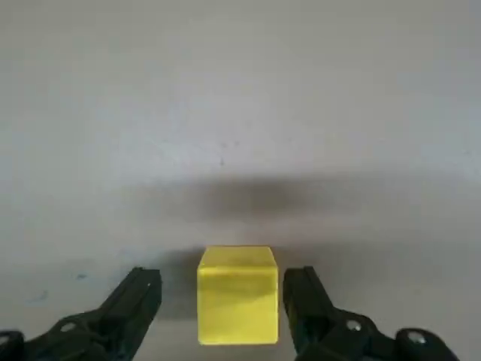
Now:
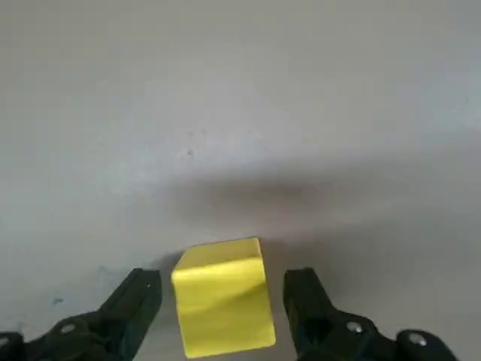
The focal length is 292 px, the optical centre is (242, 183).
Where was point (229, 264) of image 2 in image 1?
[247, 268]
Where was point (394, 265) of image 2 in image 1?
[386, 286]
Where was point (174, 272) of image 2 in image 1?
[198, 268]
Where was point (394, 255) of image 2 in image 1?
[388, 277]
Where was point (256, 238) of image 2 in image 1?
[269, 246]
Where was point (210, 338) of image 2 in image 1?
[222, 330]
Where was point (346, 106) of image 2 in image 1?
[365, 138]
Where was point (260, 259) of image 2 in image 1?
[275, 267]
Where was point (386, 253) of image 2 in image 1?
[381, 274]
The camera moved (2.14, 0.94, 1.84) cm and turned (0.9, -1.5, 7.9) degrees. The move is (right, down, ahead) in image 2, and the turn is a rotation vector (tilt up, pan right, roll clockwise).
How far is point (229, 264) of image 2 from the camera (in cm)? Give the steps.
Same point in image 1: (247, 268)
Lens distortion: small
Corrected for the turn = (247, 268) rotated by (-0.9, 1.5, -7.9) degrees = (267, 271)
Disparity in x = 267 - 229 = 38 px
Pixels from centre = 267 - 242 = 25 px
Depth = (focal length * move right - pixels from centre * move ahead) / disparity = (292 * 2.14 - 25 * 1.84) / 38 = (624.88 - 46) / 38 = 578.88 / 38 = 15.2 cm
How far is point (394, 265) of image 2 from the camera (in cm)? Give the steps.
Same point in image 1: (386, 286)
Lens distortion: small
Corrected for the turn = (386, 286) rotated by (-0.9, 1.5, -7.9) degrees = (410, 271)
Disparity in x = 410 - 394 = 16 px
Pixels from centre = 410 - 242 = 168 px
Depth = (focal length * move right - pixels from centre * move ahead) / disparity = (292 * 2.14 - 168 * 1.84) / 16 = (624.88 - 309.12) / 16 = 315.76 / 16 = 19.7 cm
